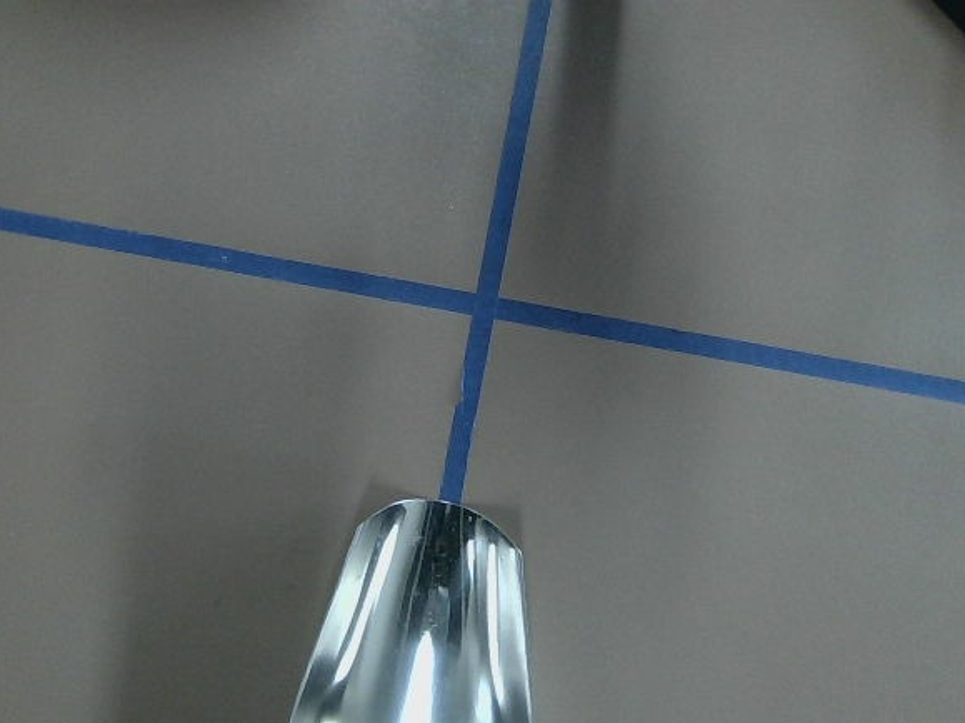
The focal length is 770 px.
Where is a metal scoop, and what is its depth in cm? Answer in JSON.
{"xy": [415, 700], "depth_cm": 30.9}
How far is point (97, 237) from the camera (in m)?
0.341
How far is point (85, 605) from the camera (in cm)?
33.5
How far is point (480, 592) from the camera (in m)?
0.322
